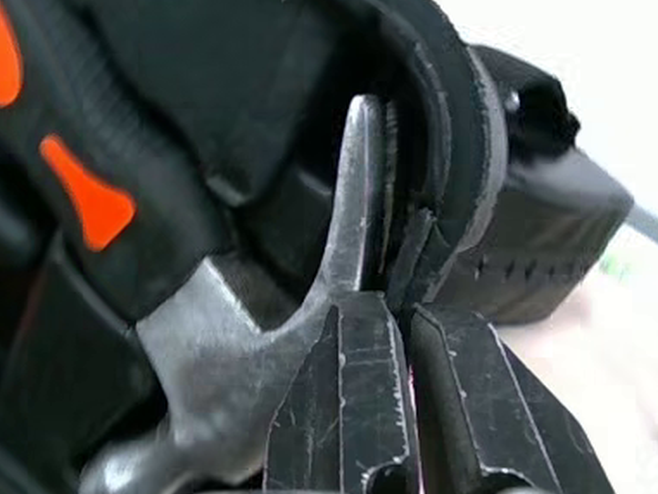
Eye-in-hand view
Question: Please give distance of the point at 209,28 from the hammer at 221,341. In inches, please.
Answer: 2 inches.

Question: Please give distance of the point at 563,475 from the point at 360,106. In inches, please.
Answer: 3 inches.

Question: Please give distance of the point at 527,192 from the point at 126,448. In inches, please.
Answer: 9 inches.

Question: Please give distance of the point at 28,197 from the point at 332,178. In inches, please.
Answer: 3 inches.

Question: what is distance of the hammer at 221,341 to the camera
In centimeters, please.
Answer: 13 centimeters.

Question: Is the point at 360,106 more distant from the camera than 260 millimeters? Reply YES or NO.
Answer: NO.

